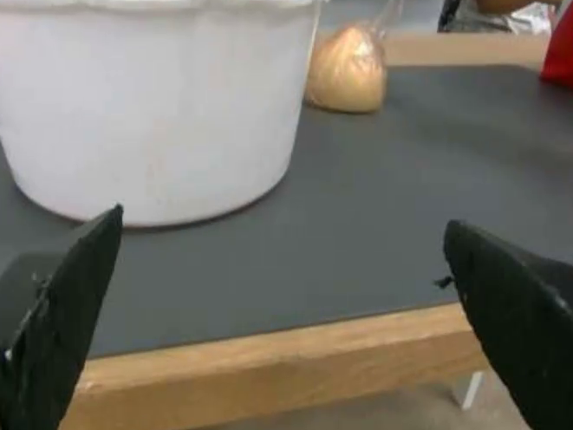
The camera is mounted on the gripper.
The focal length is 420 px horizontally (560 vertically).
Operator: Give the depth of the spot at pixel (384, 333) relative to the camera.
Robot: Its depth is about 193 millimetres.
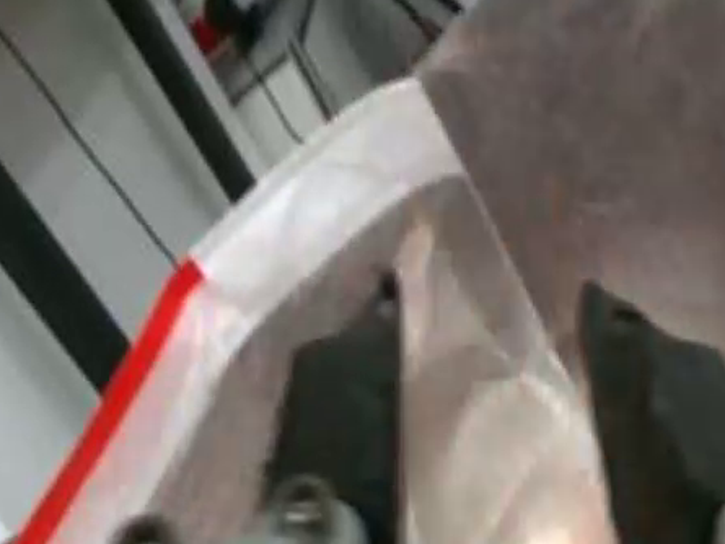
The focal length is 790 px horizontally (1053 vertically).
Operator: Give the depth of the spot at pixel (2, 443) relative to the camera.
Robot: Its depth is about 851 millimetres.
